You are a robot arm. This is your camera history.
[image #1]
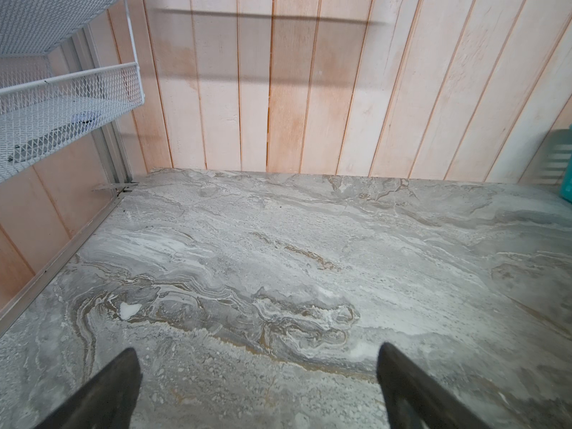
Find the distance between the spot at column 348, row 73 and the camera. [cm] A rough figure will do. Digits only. 41
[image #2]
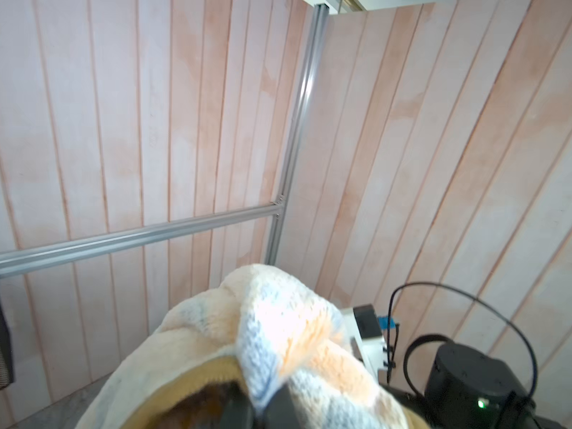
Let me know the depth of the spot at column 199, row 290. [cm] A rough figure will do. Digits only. 75
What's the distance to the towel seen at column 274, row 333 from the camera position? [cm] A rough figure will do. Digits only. 7
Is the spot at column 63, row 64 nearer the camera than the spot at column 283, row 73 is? Yes
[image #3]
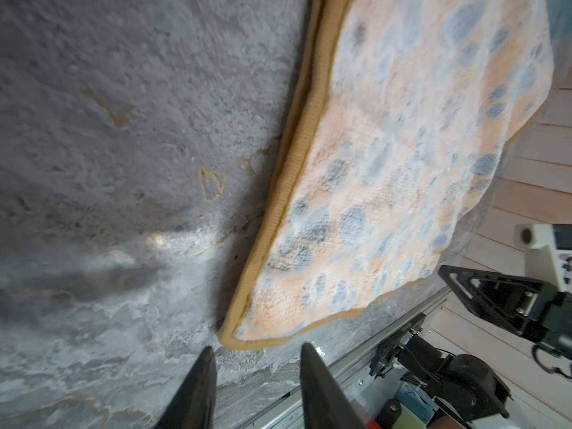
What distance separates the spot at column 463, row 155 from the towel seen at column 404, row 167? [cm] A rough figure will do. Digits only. 11
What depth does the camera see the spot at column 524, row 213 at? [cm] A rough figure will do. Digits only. 63
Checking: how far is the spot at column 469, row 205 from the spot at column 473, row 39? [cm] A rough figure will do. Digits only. 21
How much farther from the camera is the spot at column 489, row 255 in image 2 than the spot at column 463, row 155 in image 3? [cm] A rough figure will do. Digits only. 35
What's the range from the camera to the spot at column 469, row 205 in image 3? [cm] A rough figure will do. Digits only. 33
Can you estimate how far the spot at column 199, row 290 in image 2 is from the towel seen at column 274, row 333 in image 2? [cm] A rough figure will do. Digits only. 76
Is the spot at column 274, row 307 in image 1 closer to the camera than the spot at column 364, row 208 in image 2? Yes
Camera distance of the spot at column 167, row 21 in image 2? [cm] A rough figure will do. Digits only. 46
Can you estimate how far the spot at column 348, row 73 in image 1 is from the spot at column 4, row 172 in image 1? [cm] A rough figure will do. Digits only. 44
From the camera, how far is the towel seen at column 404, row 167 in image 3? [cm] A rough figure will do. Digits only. 18
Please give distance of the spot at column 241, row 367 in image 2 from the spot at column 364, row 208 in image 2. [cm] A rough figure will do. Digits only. 73
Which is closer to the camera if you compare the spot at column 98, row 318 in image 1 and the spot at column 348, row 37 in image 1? spot at column 98, row 318 in image 1
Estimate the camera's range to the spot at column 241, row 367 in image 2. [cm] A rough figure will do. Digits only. 7
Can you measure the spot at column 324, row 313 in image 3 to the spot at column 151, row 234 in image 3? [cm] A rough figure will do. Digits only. 15
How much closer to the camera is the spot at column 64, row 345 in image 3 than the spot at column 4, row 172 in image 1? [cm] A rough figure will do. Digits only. 7
